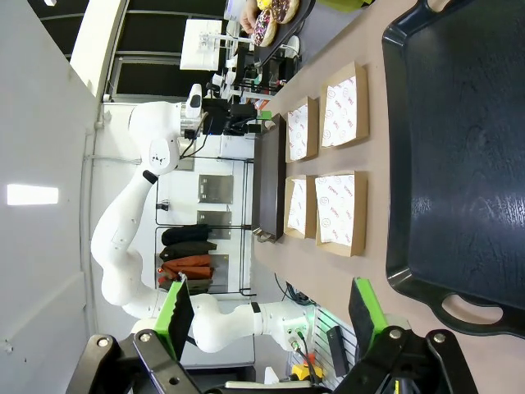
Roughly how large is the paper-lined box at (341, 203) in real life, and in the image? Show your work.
Actual span ≈ 15.1 cm
Edges: (341, 171), (341, 255)
Span in the image = 255 - 171 = 84 px
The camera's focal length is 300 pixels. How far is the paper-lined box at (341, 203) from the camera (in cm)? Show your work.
Depth = focal length · actual span / span in the image = 300 · 15.1 / 84 = 53.9 cm
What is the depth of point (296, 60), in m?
2.948
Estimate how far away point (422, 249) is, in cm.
34.8
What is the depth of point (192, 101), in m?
0.643
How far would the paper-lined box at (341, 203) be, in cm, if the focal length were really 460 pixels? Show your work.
Depth = focal length · actual span / span in the image = 460 · 15.1 / 84 = 82.7 cm
